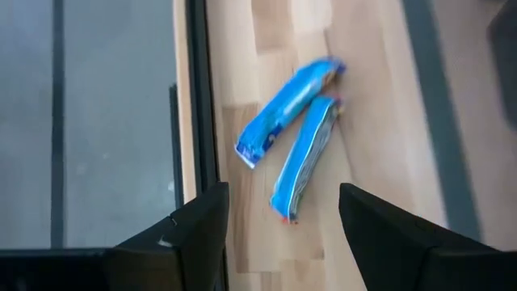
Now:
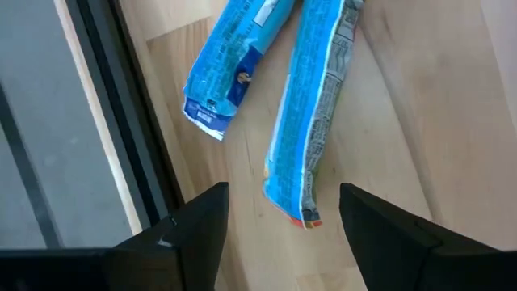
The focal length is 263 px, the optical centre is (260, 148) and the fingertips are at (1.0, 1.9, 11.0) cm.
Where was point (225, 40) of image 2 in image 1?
[266, 118]
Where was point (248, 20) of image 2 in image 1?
[280, 111]
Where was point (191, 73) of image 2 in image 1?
[245, 130]
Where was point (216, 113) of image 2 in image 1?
[253, 153]
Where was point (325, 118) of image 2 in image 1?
[309, 166]
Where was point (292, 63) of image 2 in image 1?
[298, 135]
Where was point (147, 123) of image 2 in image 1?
[213, 149]
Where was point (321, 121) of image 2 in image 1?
[307, 167]
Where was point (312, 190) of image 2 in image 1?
[297, 204]
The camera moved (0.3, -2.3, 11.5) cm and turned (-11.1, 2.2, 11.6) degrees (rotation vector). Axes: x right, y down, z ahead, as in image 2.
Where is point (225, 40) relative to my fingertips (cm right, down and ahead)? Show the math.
Match in image 1: (266, 118)
Lens distortion: small, but the shift is too small to rely on once the turn is undone
Depth by eye ≈ 12.6 cm
Right of the camera = (x − centre x) × depth / focal length = (225 − 260) × 12.6 / 263 = -1.7 cm
Down from the camera = (y − centre y) × depth / focal length = (40 − 148) × 12.6 / 263 = -5.2 cm
From the fingertips = (right, down, depth) − fingertips = (-1.7, -5.2, 12.6) − (1.0, 1.9, 11.0) = (-2.7, -7.1, 1.6) cm
If I closed now, would that point be between the fingertips? no
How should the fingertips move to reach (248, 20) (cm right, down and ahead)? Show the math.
Match in image 1: (280, 111)
Lens distortion: small
Without the rotation = (280, 111) rotated by (11.1, -2.2, -11.6) degrees = (257, 55)
Disparity in y = 55 − 20 = 35 px
Pixels from centre = 55 − 148 = -93 px
Depth = (focal length × move down − pixels from centre × move ahead) / disparity = (263 × (-2.3) − (-93) × 11.5) / 35 = (-604.9 − (-1069.5)) / 35 = 464.6 / 35 = 13.3 cm
Right of the camera = (x − centre x) × depth / focal length = (248 − 260) × 13.3 / 263 = -0.6 cm
Down from the camera = (y − centre y) × depth / focal length = (20 − 148) × 13.3 / 263 = -6.5 cm
From the fingertips = (right, down, depth) − fingertips = (-0.6, -6.5, 13.3) − (1.0, 1.9, 11.0) = (-1.6, -8.4, 2.3) cm
If I closed now, would that point be between the fingertips? no
